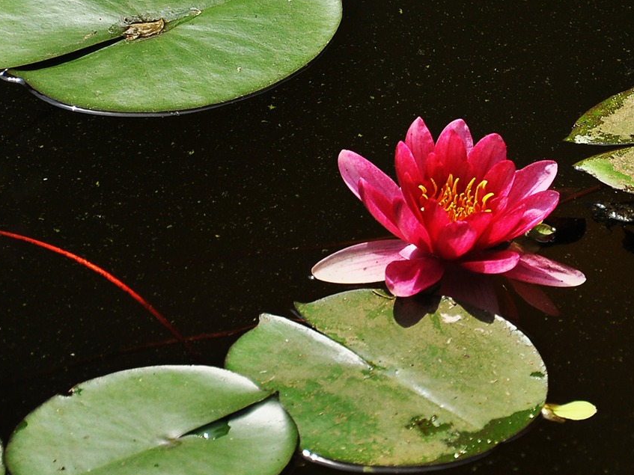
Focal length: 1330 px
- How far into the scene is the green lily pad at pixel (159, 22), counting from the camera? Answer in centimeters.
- 74.4 cm
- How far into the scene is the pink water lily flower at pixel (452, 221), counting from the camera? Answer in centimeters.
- 63.3 cm
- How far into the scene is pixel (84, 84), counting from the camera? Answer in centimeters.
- 71.5 cm
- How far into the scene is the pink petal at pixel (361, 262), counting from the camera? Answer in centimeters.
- 63.5 cm
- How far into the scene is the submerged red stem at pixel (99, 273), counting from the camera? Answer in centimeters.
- 63.9 cm
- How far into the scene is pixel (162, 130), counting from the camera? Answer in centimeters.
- 71.3 cm
